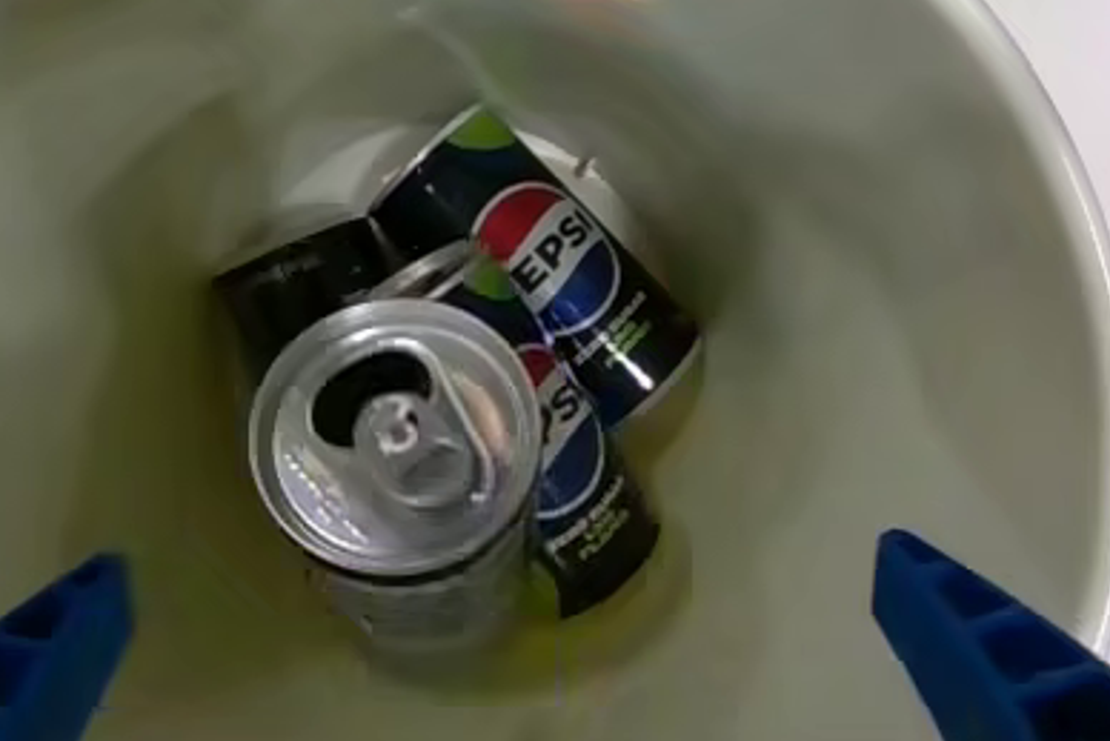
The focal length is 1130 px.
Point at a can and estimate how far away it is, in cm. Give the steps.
Location: (622, 336)
Edges: (419, 155), (660, 395)
Apparent size = √((660 − 419)² + (395 − 155)²) = 340 px
True size ≈ 10.3 cm
Distance from the camera = focal length × true size ÷ apparent size = 1130 × 10.3 ÷ 340 = 34.2 cm
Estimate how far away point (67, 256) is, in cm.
25.6
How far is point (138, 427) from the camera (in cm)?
29.2
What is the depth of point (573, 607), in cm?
31.5
